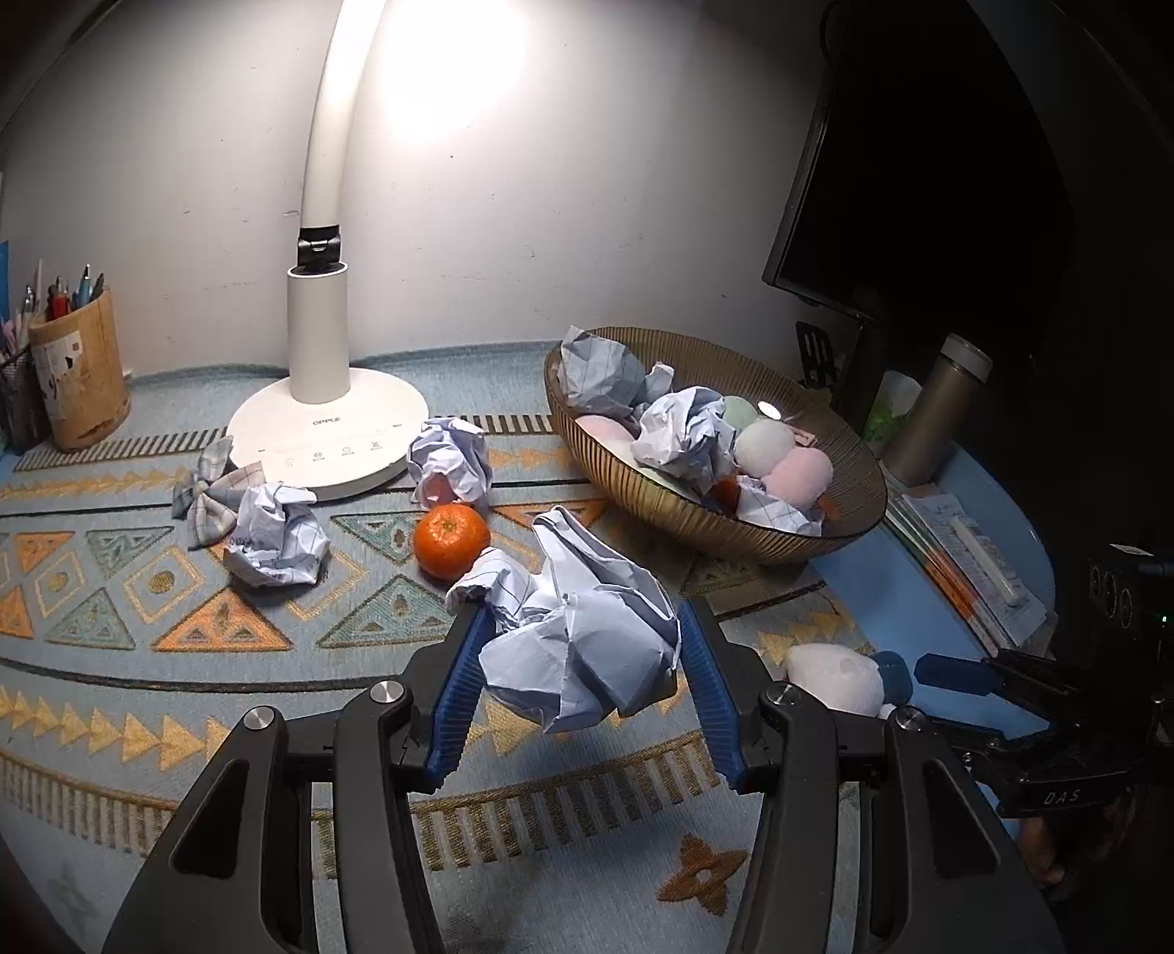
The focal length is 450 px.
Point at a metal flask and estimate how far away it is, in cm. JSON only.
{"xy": [940, 404], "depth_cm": 40.0}
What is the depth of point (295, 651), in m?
0.17
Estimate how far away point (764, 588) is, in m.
0.28
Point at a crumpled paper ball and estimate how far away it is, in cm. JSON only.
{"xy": [588, 646], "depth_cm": 9.5}
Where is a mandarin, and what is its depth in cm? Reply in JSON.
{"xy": [452, 541], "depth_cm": 21.5}
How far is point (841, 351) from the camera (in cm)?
52.5
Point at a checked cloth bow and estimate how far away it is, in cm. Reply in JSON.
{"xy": [210, 489], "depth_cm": 20.3}
